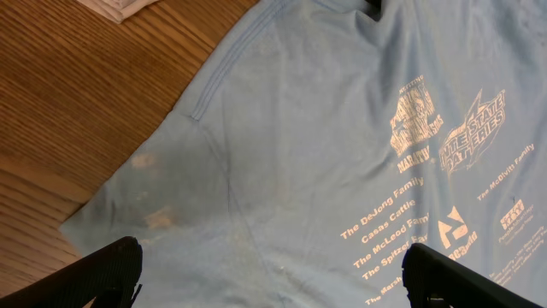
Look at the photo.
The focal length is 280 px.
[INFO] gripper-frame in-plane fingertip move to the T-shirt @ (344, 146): right: 7.0 centimeters, down: 4.1 centimeters
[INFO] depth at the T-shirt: 27.3 centimeters
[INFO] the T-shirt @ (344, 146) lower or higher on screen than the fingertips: higher
